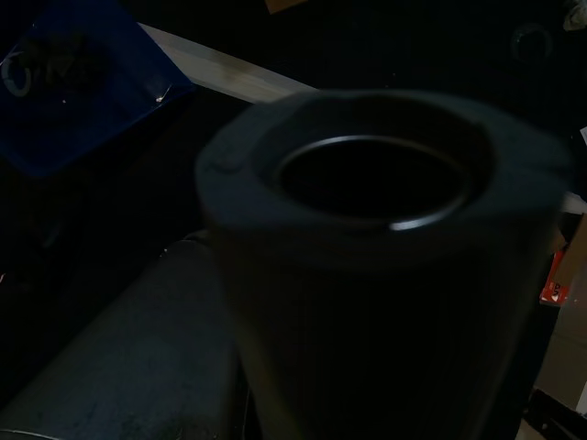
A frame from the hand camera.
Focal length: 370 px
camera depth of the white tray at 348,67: Can't see any white tray
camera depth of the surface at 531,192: 7.7 cm
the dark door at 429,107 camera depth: Not visible
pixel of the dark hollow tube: 366,237
